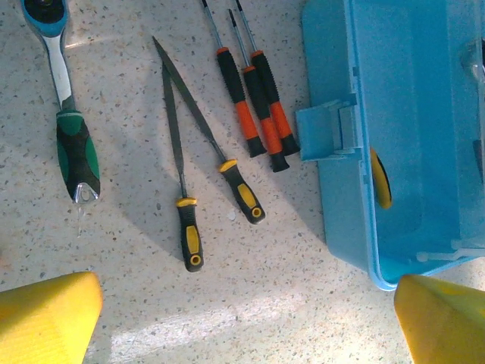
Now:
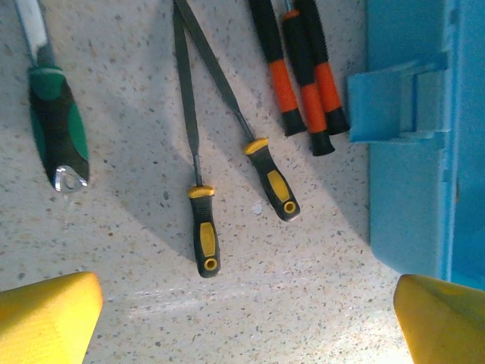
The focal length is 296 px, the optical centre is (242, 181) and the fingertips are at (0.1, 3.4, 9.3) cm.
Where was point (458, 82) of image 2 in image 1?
[364, 113]
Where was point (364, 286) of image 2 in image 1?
[324, 279]
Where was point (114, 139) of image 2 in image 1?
[118, 163]
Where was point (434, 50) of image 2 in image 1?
[347, 92]
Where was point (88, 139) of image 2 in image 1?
[99, 163]
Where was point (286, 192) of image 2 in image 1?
[253, 201]
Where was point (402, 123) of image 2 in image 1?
[335, 143]
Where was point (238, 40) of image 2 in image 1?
[211, 87]
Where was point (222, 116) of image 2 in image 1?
[201, 144]
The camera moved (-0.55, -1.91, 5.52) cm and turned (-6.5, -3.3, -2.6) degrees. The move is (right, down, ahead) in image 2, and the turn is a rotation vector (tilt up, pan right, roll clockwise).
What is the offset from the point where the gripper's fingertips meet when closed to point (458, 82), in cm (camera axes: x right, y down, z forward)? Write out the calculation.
Same point in image 1: (364, 113)
Lens distortion: small
With the camera's turn undone = (364, 113) rotated by (6.5, 3.3, 2.6) degrees = (393, 81)
Parallax in x = 393 - 458 = -65 px
Pixels from centre = 393 - 242 = 151 px
Depth = (focal length × move right - pixels from centre × move ahead) / parallax = (296 × (-0.55) - 151 × 5.52) / (-65) = (-162.8 - 833.52) / (-65) = -996.32 / (-65) = 15.3 cm
Right of the camera ≈ 11.3 cm
Down from the camera ≈ -5.2 cm
From the fingertips = (right, down, depth) - fingertips = (11.3, -5.2, 15.3) - (0.1, 3.4, 9.3) = (11.2, -8.6, 6.0) cm
Between the fingers? no
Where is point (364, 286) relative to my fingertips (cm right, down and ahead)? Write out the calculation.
Same point in image 1: (324, 279)
Lens distortion: small
With the camera's turn undone = (324, 279) rotated by (6.5, 3.3, 2.6) degrees = (336, 248)
Parallax in y = 248 - 286 = -38 px
Pixels from centre = 248 - 181 = 67 px
Depth = (focal length × move down - pixels from centre × move ahead) / parallax = (296 × (-1.91) - 67 × 5.52) / (-38) = (-565.36 - 369.84) / (-38) = -935.2 / (-38) = 24.6 cm
Right of the camera = (x - centre x) × depth / focal length = (364 - 242) × 24.6 / 296 = 10.1 cm
Down from the camera = (y - centre y) × depth / focal length = (286 - 181) × 24.6 / 296 = 8.7 cm
From the fingertips = (right, down, depth) - fingertips = (10.1, 8.7, 24.6) - (0.1, 3.4, 9.3) = (10.0, 5.3, 15.3) cm
Between the fingers? no
